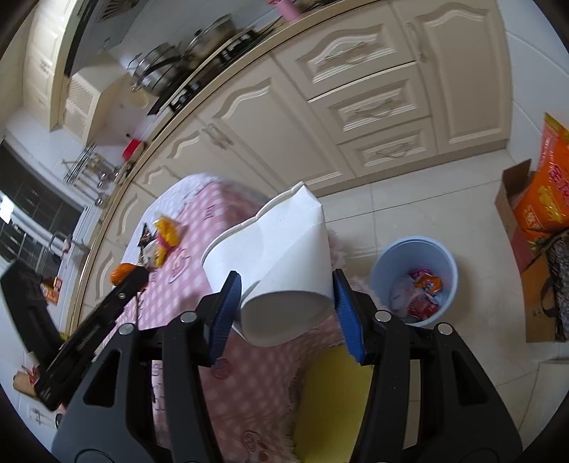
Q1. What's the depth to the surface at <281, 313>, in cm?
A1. It's roughly 10.2 centimeters from the lens.

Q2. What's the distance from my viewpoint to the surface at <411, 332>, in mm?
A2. The surface at <411, 332> sits about 68 millimeters away.

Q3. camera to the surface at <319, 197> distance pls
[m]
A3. The camera is 1.164 meters from the surface at <319, 197>.

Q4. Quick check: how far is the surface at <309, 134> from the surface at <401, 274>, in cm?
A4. 61.3 centimeters

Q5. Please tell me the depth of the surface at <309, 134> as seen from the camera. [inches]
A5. About 31.7 inches.

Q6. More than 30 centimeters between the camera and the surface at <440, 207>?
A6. yep

